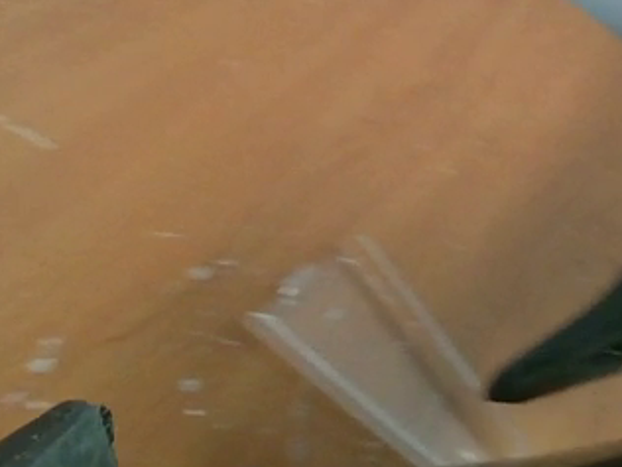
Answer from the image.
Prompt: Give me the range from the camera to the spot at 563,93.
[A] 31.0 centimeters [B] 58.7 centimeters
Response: [B] 58.7 centimeters

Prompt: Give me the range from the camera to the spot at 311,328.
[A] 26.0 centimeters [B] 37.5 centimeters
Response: [B] 37.5 centimeters

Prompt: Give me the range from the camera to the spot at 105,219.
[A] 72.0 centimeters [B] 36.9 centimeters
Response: [B] 36.9 centimeters

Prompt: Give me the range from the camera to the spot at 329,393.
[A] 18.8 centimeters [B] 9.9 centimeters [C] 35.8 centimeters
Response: [C] 35.8 centimeters

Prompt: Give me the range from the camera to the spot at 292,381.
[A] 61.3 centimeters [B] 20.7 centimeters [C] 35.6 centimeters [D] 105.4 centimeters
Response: [C] 35.6 centimeters

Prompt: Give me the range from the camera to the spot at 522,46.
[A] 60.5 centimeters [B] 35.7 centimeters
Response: [A] 60.5 centimeters

